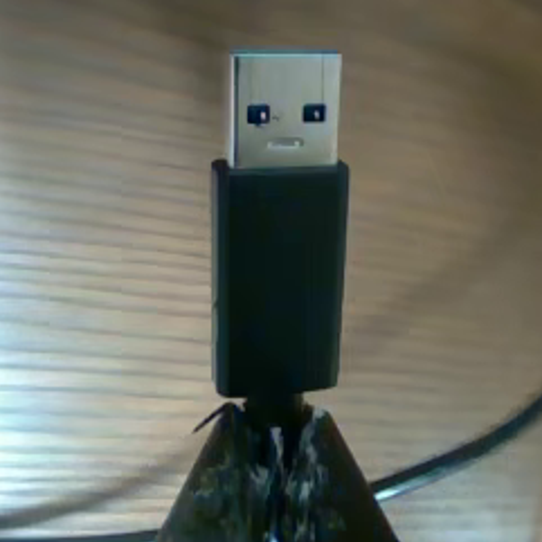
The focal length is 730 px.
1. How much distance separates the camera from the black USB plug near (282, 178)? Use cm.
around 9.0 cm
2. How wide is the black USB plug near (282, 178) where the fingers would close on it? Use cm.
around 1.6 cm
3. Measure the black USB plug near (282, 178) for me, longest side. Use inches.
around 1.7 in
